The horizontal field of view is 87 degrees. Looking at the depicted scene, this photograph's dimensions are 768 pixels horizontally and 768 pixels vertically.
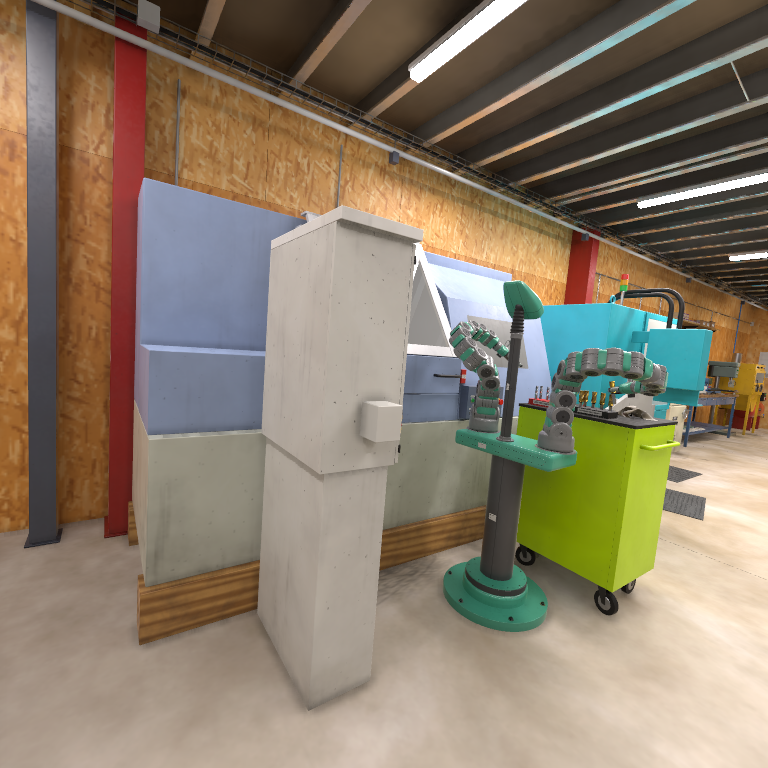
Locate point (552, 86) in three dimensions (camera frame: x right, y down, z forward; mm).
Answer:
(1201, -2121, 2848)

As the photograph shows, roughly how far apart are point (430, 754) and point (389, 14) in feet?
11.552

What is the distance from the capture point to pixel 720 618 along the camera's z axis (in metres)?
2.116

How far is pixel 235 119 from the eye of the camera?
282.5 cm

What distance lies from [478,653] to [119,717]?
4.434 feet

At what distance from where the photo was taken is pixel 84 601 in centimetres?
186.0

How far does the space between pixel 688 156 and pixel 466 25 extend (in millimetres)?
2490

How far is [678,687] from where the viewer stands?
5.365ft

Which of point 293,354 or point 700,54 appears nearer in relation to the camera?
point 293,354

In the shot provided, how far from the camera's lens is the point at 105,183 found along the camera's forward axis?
245.9 cm

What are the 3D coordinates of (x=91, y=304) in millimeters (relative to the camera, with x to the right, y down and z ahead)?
(-1826, -496, 2494)

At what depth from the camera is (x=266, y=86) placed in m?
2.914

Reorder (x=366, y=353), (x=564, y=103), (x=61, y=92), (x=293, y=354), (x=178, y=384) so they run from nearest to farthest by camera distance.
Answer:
(x=366, y=353)
(x=293, y=354)
(x=178, y=384)
(x=61, y=92)
(x=564, y=103)

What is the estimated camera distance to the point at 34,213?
211.1 centimetres

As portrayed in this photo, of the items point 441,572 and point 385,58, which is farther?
point 385,58

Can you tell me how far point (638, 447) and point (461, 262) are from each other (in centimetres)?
194.1

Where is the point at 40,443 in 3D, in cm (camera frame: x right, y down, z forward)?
(-192.8, 33.4, 224.3)

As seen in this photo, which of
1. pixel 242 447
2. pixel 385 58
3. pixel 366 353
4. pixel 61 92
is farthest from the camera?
pixel 385 58

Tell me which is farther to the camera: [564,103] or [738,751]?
[564,103]

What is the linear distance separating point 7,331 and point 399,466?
2384 millimetres

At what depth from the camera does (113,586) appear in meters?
1.983

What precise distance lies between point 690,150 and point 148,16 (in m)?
3.997

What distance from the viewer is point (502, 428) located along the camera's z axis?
2.019 metres
